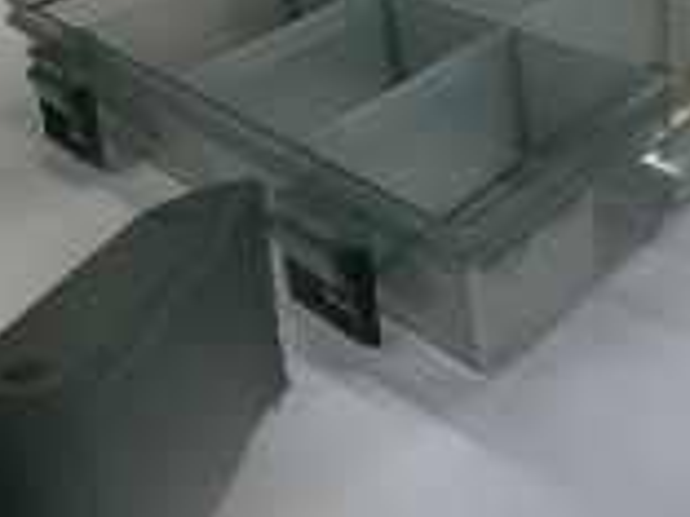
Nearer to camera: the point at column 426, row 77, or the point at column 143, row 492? the point at column 143, row 492
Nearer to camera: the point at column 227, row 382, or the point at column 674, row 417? the point at column 227, row 382
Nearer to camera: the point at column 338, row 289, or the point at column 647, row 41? the point at column 338, row 289
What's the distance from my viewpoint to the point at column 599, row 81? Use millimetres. 210 millimetres
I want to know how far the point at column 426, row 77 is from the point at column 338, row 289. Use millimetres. 53 millimetres
